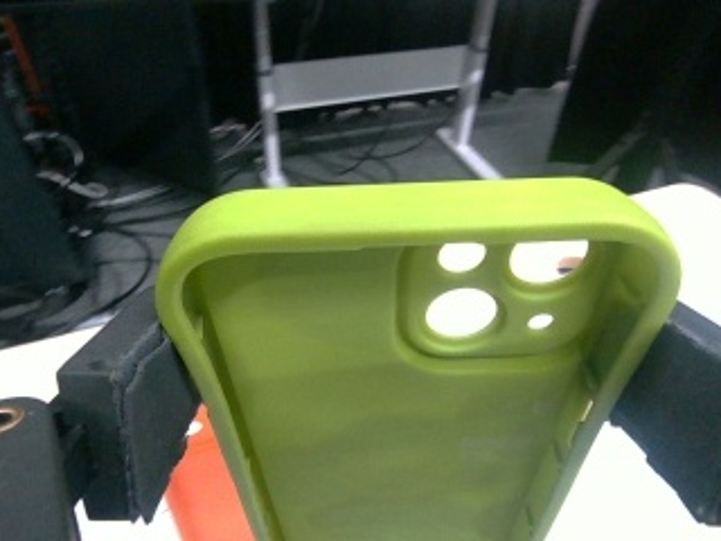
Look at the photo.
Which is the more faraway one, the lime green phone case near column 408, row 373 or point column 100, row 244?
point column 100, row 244
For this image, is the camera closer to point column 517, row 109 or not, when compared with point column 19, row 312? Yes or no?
no
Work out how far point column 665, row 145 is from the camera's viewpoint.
1.47 m
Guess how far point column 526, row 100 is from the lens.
2.34 m
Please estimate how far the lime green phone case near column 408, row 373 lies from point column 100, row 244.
1.63 m
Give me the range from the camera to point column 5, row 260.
1.16 m
